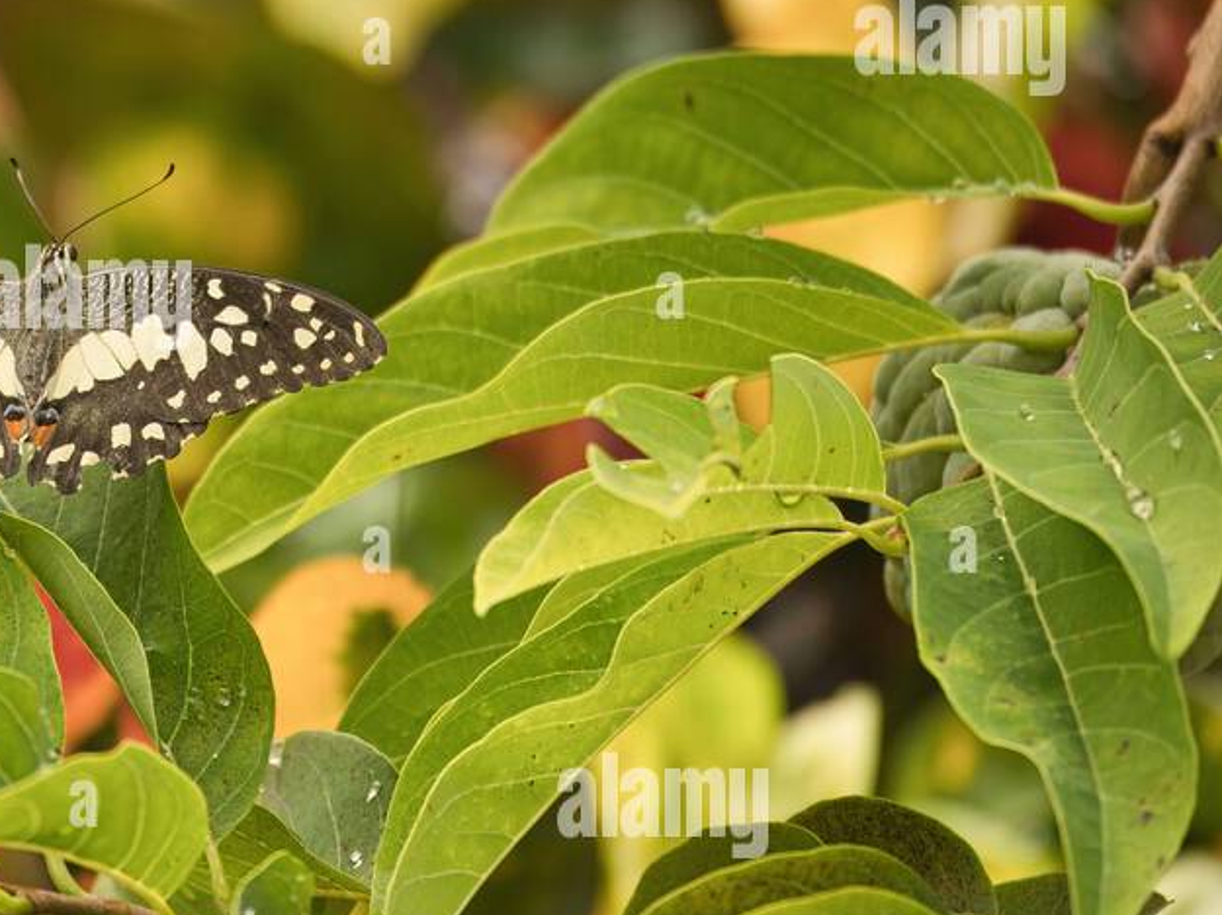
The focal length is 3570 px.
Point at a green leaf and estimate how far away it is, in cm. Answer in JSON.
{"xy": [542, 362], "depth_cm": 44.9}
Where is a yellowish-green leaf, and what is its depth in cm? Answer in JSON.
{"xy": [1060, 683], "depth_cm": 40.2}
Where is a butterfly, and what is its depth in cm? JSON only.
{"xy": [49, 362], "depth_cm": 50.0}
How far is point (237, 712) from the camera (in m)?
0.448
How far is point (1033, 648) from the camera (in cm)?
40.6
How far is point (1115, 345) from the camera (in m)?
0.422
